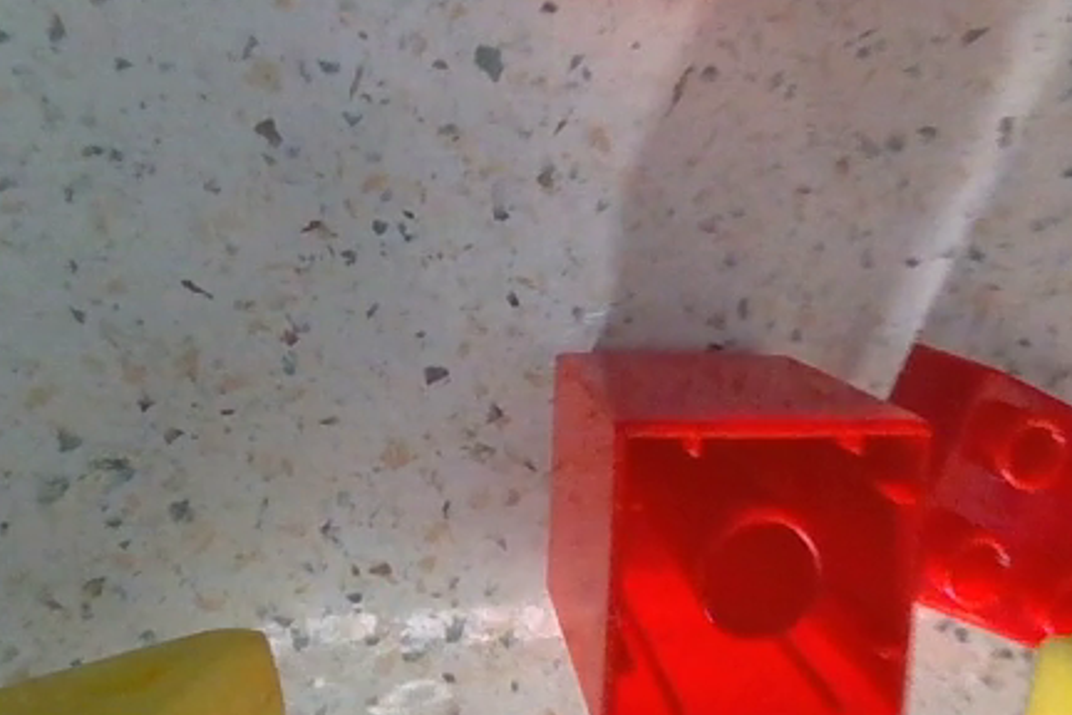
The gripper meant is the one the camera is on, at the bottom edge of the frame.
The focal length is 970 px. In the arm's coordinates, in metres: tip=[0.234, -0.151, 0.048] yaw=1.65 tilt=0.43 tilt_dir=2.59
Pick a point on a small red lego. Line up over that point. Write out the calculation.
Small red lego: at (733, 502)
Where the gripper would land: (650, 683)
Gap right in the image ≈ 0.007 m
Gap up in the image ≈ 0.017 m
Image right, in the arm's axes = (cos(yaw), sin(yaw)) = (cos(1.65), sin(1.65)) = (-0.079, 0.997)
Image up, in the arm's axes = (-sin(yaw), cos(yaw)) = (-0.997, -0.079)
Move = gap right × image right + gap up × image up = 0.007 × (-0.079, 0.997) + 0.017 × (-0.997, -0.079) = (-0.018, 0.006) m
Target = tip + move = (0.234, -0.151) + (-0.018, 0.006) = (0.216, -0.145) m
Length of the move = √((-0.018)² + 0.006²) = 0.019 m
Lined up before the move (within 0.02 m)? 0.019 < 0.02, so yes
